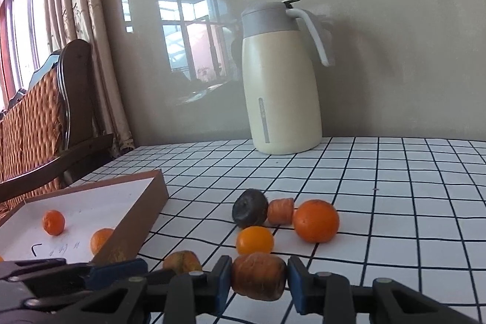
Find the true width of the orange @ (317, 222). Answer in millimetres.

Around 43 millimetres, I'd say.

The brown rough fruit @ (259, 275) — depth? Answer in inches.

4.8 inches or so.

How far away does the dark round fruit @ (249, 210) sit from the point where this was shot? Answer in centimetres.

27.7 centimetres or so.

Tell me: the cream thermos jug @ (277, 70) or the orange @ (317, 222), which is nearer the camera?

The orange, by the look of it.

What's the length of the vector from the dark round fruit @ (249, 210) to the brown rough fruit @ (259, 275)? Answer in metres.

I'd say 0.158 metres.

